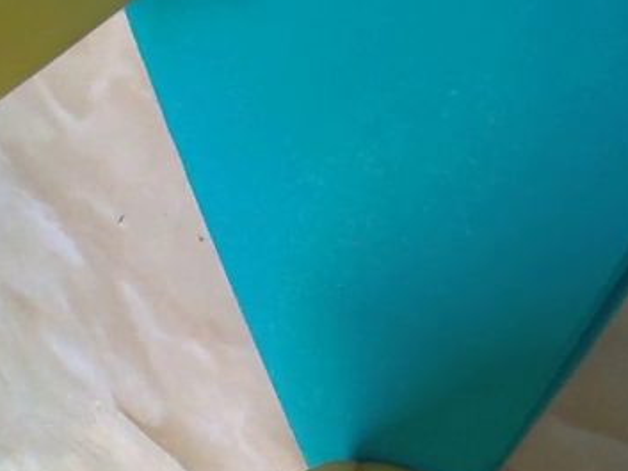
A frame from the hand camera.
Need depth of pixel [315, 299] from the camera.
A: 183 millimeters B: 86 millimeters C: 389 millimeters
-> B
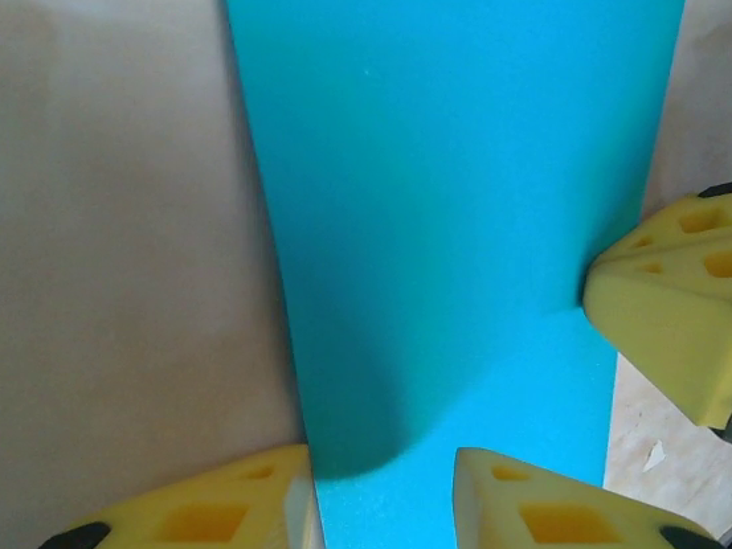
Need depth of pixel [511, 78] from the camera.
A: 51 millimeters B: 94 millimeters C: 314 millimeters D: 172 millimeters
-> B
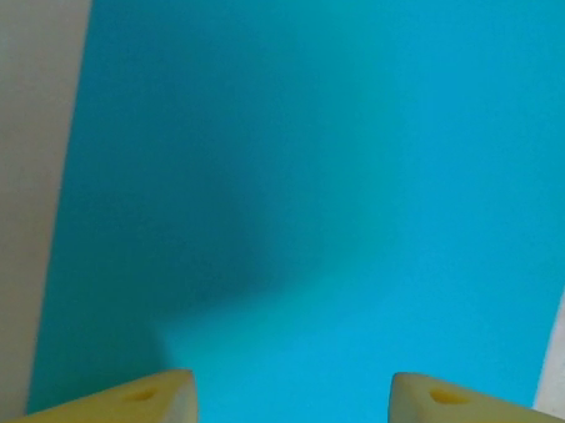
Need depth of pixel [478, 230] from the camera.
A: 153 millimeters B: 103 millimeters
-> A
